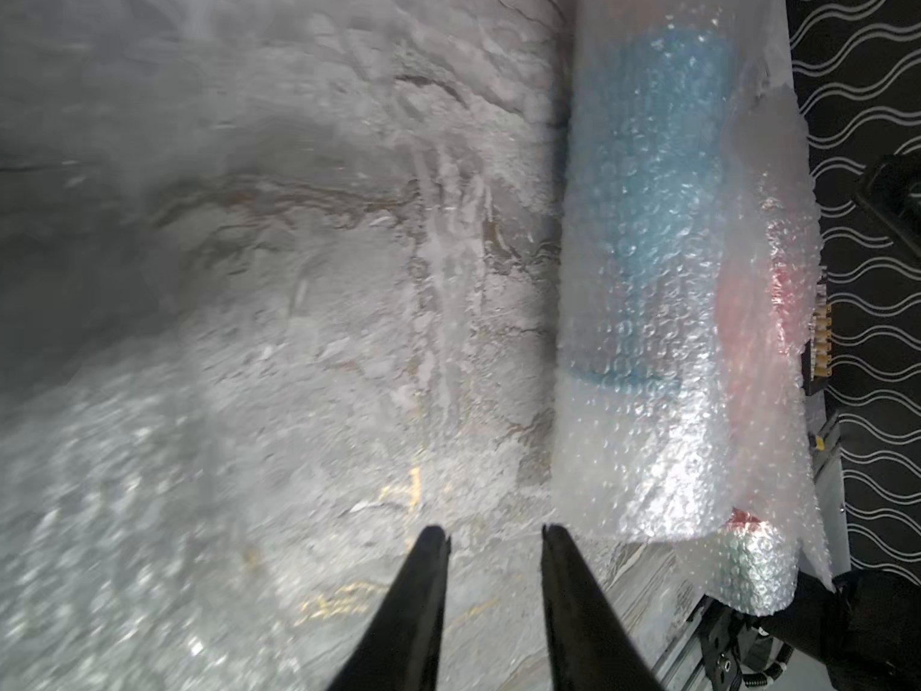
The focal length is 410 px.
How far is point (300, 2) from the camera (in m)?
0.165
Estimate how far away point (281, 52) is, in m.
0.161
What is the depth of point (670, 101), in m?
0.205
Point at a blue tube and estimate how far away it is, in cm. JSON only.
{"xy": [648, 230], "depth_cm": 20.7}
